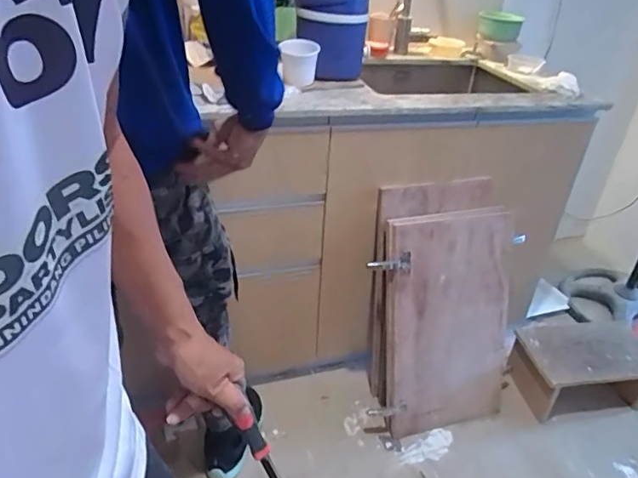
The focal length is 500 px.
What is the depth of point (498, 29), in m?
1.540
